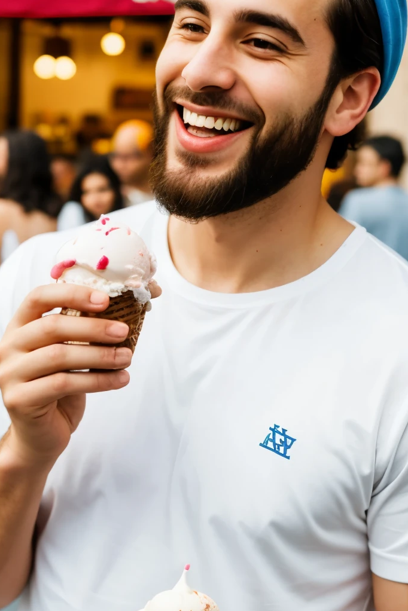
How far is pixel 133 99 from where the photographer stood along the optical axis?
1082 centimetres

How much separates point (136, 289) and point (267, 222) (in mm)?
331

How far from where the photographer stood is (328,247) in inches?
70.3

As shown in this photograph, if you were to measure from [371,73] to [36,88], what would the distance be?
32.1ft

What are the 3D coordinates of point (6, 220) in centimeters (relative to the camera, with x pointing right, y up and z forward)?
(-119, 51, 548)

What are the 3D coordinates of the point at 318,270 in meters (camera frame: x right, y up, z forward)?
(0.22, 0.07, 1.73)

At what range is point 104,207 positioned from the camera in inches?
237

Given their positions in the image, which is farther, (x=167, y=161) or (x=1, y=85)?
(x=1, y=85)

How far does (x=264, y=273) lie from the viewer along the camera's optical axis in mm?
1749

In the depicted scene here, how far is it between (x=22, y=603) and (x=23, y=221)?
3.93 meters

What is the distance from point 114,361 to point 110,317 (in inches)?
5.5

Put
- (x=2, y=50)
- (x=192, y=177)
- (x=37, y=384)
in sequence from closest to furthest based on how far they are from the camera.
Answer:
1. (x=37, y=384)
2. (x=192, y=177)
3. (x=2, y=50)

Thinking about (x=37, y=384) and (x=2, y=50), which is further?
(x=2, y=50)

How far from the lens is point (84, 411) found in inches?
64.1

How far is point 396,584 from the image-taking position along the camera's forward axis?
154 centimetres

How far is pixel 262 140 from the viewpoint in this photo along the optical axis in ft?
5.45

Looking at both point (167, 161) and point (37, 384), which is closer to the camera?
point (37, 384)

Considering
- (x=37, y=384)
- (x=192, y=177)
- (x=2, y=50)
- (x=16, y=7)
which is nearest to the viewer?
(x=37, y=384)

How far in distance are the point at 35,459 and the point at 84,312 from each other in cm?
26

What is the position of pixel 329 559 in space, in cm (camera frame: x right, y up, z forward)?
(22, -44, 157)

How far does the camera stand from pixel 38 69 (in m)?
11.1

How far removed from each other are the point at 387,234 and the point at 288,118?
4951mm

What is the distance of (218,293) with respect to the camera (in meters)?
1.72
